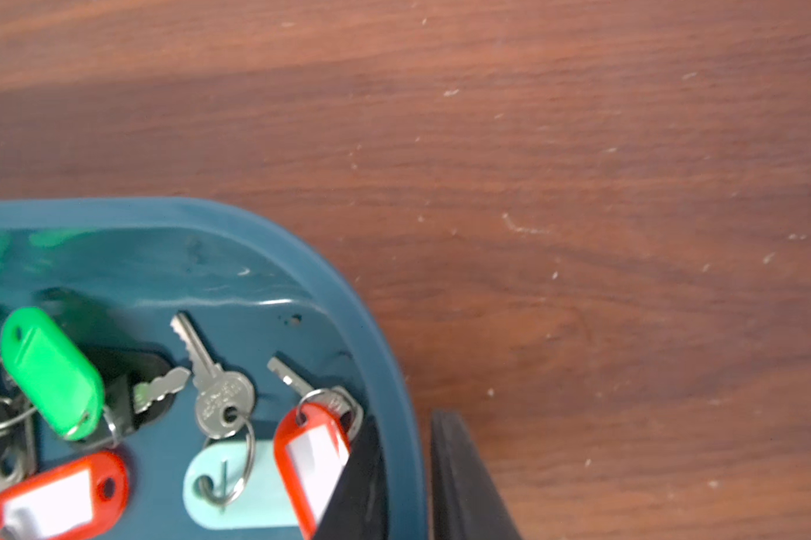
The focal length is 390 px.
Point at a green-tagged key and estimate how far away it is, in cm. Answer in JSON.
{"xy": [48, 365], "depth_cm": 11.6}
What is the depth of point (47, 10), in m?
0.19
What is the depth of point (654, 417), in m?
0.12
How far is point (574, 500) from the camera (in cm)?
11.8
